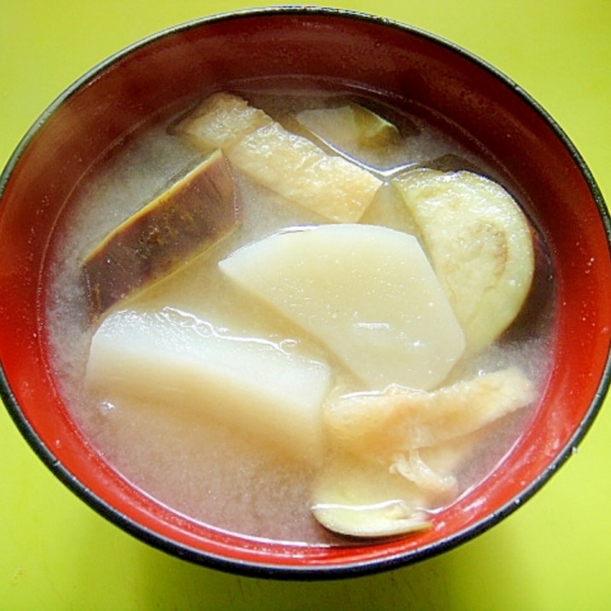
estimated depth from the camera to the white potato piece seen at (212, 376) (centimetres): 23.0
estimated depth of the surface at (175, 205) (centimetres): 23.9
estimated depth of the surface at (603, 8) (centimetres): 28.6
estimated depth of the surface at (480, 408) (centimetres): 23.2
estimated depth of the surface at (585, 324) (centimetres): 23.3
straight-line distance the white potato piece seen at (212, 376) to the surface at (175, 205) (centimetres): 3.4
